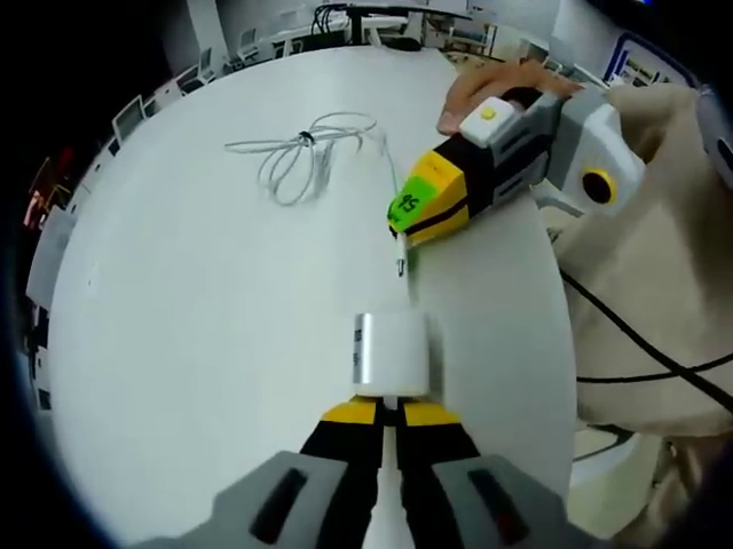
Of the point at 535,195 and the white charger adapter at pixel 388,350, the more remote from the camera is the point at 535,195.
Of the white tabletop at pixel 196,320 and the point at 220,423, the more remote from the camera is the white tabletop at pixel 196,320.
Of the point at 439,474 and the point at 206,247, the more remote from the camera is the point at 206,247.
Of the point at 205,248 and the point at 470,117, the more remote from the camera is the point at 205,248.
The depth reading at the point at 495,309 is 146 mm.
